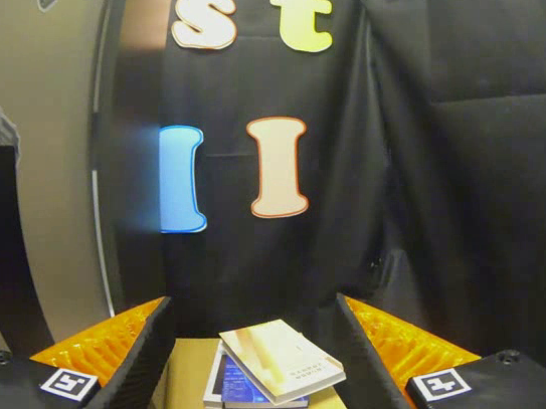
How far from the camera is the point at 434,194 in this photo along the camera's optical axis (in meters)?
0.675

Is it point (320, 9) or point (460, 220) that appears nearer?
point (460, 220)

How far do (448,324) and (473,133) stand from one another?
19.39 inches

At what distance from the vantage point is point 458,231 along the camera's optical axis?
0.607 m

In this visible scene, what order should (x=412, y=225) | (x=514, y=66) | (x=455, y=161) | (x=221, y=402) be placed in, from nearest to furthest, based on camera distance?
1. (x=514, y=66)
2. (x=221, y=402)
3. (x=455, y=161)
4. (x=412, y=225)

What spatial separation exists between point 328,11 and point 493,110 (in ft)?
2.111

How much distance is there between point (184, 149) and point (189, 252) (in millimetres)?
280

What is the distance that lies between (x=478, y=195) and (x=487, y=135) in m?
0.133

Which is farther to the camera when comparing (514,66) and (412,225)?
(412,225)

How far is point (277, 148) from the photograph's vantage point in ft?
2.608

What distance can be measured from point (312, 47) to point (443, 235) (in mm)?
671

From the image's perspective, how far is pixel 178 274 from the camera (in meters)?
0.746

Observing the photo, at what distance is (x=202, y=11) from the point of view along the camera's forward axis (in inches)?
27.93

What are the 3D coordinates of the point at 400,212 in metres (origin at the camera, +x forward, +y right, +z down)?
(0.825, 0.347, 0.032)

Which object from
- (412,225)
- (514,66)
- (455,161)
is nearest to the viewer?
(514,66)

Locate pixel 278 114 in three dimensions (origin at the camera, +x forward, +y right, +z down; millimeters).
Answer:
(791, 15, -262)

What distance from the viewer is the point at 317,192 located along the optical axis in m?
0.855

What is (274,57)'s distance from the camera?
0.780 metres

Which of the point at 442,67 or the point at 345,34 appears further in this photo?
the point at 345,34

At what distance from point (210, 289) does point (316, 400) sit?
0.406 m

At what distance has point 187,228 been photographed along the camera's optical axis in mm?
701

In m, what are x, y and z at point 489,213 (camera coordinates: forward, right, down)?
(0.510, 0.411, 0.033)

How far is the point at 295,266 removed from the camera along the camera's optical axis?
854mm
